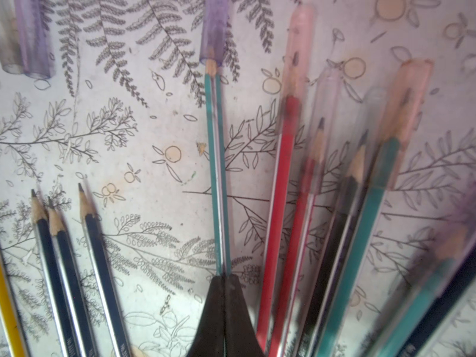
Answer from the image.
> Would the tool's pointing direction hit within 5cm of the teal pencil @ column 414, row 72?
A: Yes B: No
B
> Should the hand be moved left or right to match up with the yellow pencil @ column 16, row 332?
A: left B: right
A
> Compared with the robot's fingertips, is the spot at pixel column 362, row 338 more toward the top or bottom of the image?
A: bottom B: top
A
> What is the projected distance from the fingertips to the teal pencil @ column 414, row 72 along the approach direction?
2.3cm.
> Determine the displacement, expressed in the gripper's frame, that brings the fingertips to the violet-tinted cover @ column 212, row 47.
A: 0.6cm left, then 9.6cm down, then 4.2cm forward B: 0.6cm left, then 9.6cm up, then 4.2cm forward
B
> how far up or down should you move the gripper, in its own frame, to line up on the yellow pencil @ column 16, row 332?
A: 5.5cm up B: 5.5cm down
B
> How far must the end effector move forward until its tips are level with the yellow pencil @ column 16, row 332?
1.0cm.
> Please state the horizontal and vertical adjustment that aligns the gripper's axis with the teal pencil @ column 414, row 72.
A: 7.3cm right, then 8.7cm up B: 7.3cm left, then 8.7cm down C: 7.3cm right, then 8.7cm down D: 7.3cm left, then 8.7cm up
A
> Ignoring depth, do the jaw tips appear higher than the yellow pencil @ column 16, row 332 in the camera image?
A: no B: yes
B
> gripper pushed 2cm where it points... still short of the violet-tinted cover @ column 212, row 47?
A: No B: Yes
B
